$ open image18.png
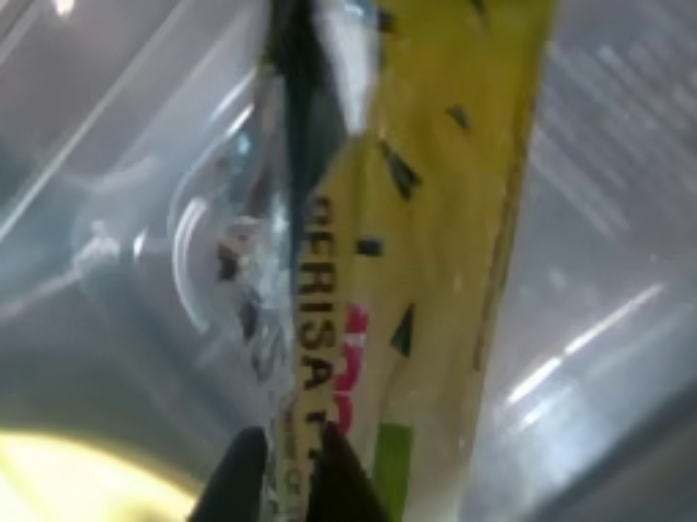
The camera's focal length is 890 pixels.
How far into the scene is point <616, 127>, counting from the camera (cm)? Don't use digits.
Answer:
eighteen centimetres
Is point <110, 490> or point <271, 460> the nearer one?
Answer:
point <271, 460>
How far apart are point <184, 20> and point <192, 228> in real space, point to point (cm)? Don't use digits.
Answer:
five centimetres
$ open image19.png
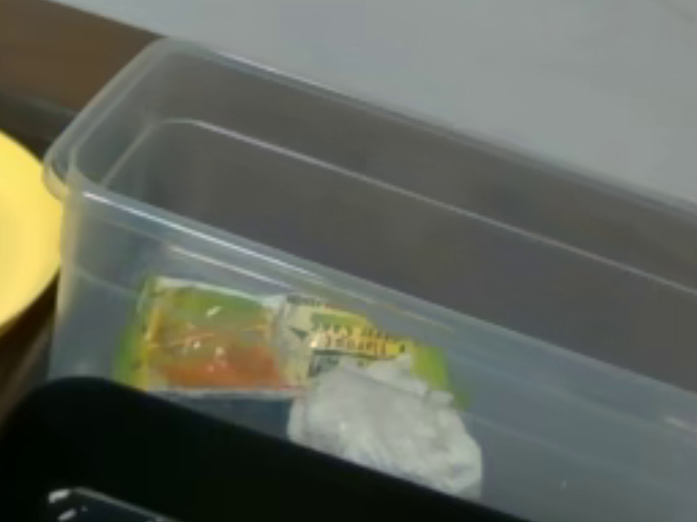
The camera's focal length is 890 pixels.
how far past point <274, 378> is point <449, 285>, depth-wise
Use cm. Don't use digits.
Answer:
nine centimetres
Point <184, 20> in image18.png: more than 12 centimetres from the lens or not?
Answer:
yep
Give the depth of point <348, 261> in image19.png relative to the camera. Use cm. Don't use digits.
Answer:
thirty-nine centimetres
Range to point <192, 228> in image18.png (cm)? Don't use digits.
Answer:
twenty-one centimetres
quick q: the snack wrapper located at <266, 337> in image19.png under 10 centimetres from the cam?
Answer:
nope
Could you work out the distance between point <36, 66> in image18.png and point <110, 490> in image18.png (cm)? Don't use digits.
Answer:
eleven centimetres
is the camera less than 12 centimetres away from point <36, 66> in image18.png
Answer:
nope
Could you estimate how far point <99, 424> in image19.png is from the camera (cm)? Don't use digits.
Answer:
twenty-seven centimetres
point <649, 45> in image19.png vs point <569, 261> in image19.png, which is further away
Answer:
point <649, 45> in image19.png
